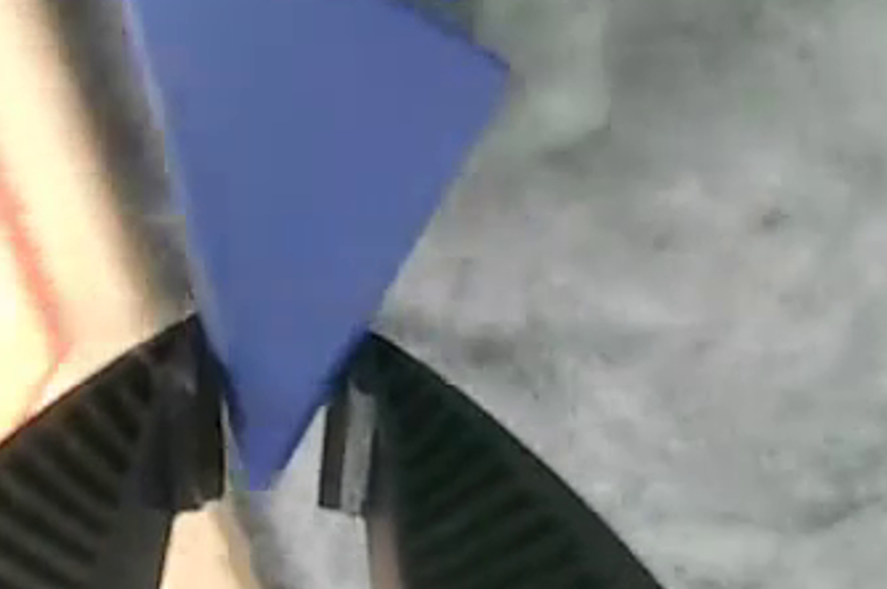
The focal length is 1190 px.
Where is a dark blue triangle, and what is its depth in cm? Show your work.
Pixel: (285, 123)
Edge pixels: (168, 158), (504, 68)
Apparent span = √((504 - 168)² + (158 - 68)²) = 348 px
Actual span ≈ 3.3 cm
Depth = focal length · actual span / apparent span = 1190 · 3.3 / 348 = 11.3 cm
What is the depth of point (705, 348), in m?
0.141
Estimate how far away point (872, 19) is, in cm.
12.3
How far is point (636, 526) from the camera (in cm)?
15.2
